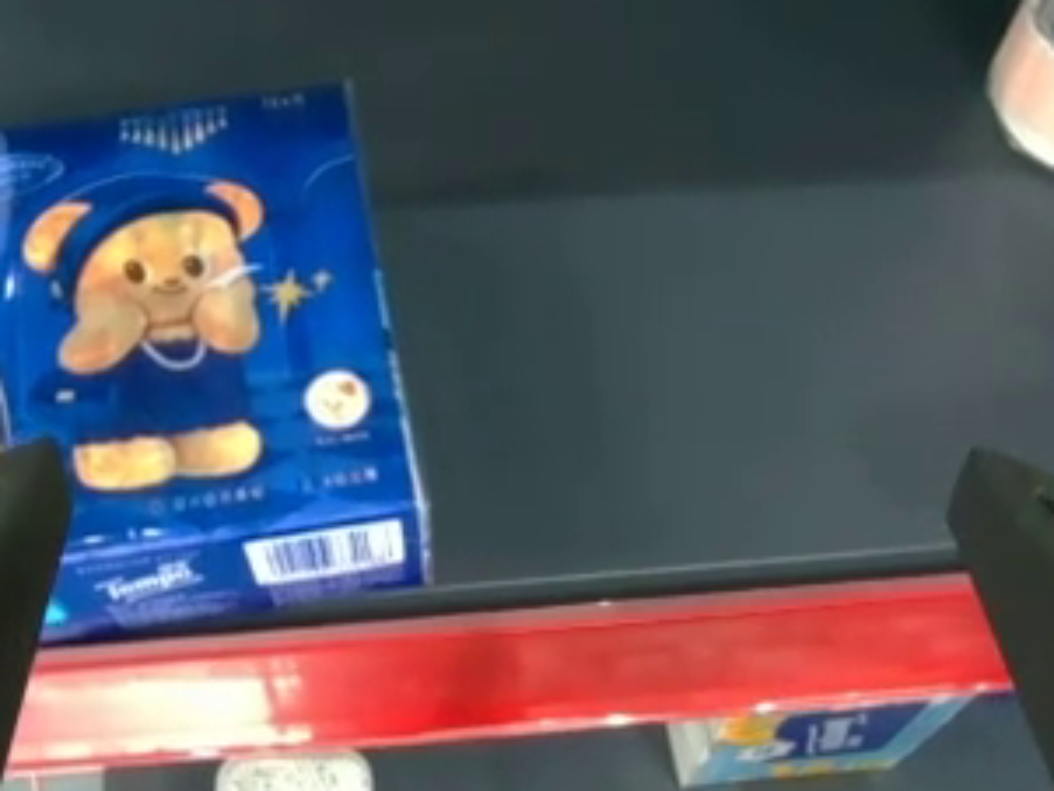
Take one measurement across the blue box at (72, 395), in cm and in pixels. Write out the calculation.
Real size ≈ 14.2 cm
Endpoints: (41, 128), (101, 632)
Apparent size = sqrt((101 - 41)^2 + (632 - 128)^2) = 508 px
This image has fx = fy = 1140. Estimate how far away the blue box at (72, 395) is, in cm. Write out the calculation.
Distance = focal length * real size / apparent size = 1140 * 14.2 / 508 = 31.9 cm
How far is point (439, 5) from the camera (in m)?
0.405
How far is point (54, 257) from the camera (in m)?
0.295
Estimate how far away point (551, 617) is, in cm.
30.4
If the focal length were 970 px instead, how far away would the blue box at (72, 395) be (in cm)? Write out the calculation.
Distance = focal length * real size / apparent size = 970 * 14.2 / 508 = 27.1 cm
